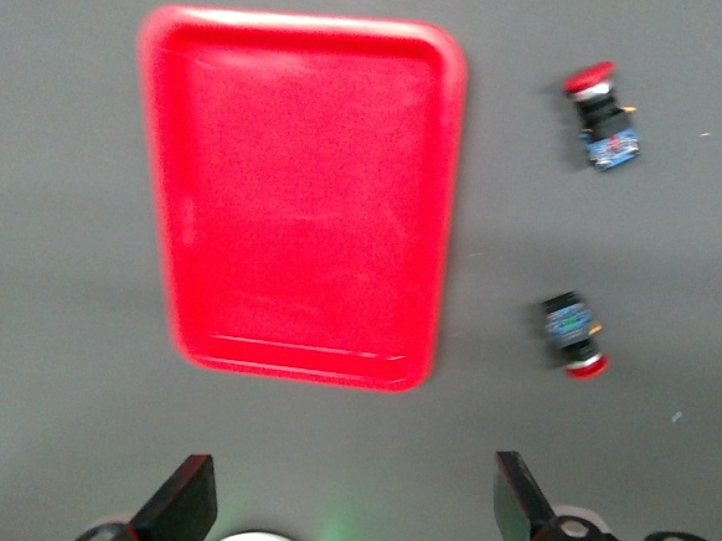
> Sideways distance, fingertips to the red tray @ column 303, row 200?
About 2.7 inches to the left, I think.
> By how much should the gripper move forward to bring its tips level with the red tray?
11.7 inches along the approach axis.
